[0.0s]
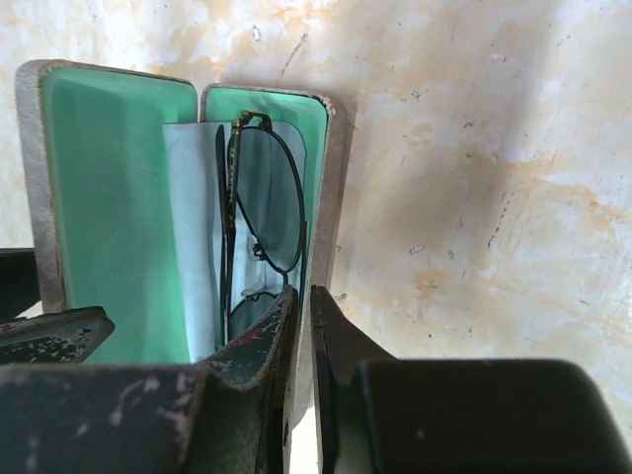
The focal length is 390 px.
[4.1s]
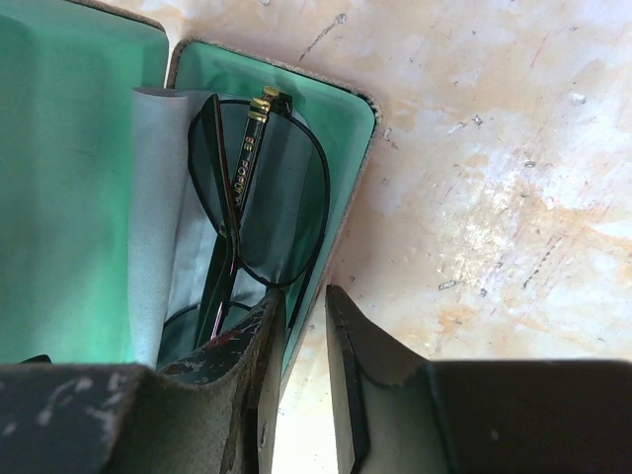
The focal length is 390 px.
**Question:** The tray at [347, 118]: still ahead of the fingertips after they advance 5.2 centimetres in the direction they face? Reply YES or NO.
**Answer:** NO

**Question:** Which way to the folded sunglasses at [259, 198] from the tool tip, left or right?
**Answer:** The side of the gripper that the folded sunglasses at [259, 198] is on is the left.

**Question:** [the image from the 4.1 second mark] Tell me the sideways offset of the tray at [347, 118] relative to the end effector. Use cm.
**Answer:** To line the gripper up with the tray at [347, 118], it needs to move 1.4 centimetres right.

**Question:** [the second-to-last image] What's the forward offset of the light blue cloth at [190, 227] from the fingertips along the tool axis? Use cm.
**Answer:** Measured along the approach axis, the fingertips are short of the light blue cloth at [190, 227] by 3.2 centimetres.

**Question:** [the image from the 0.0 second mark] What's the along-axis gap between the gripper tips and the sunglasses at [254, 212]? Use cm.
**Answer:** The forward offset of the sunglasses at [254, 212] from the gripper's fingertips along the tool axis is 4.1 centimetres.

